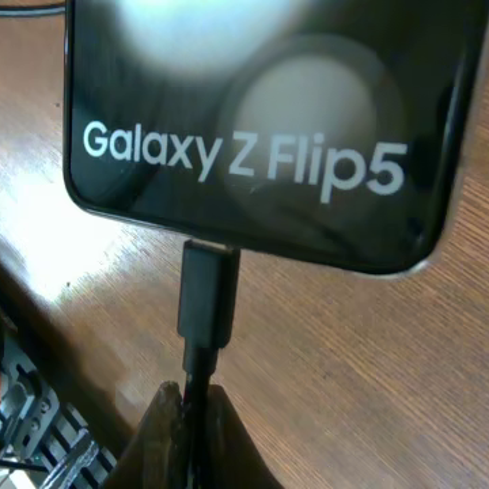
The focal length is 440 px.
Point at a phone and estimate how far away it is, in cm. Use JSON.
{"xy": [266, 116], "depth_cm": 6.4}
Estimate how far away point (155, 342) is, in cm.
30.8
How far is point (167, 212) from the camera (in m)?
0.07
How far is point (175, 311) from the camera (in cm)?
30.1
